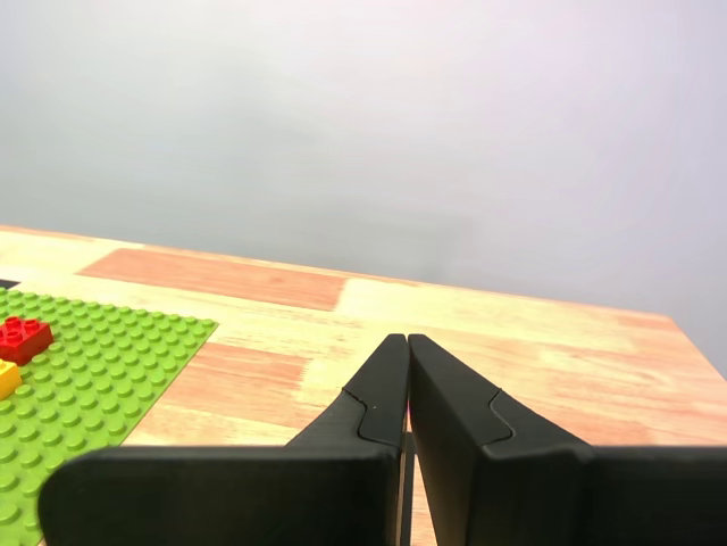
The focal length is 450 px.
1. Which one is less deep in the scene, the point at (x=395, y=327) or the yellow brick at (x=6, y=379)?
yellow brick at (x=6, y=379)
